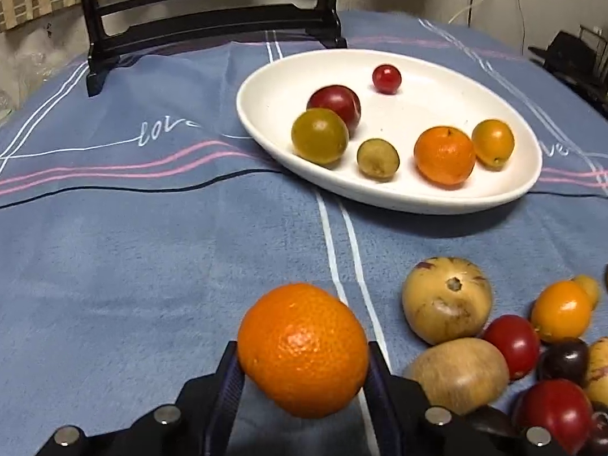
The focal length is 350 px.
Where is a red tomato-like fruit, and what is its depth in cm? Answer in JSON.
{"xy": [512, 345], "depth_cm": 13.2}
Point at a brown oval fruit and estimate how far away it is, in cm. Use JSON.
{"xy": [458, 376], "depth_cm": 11.1}
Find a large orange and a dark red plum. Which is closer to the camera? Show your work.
Large orange: at (302, 350), depth ≈ 9.4 cm
Dark red plum: at (334, 104), depth ≈ 23.2 cm
Compare the depths: 9.4 < 23.2
Answer: large orange
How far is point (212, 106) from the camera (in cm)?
29.3
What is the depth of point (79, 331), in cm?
15.4
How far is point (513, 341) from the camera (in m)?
0.133
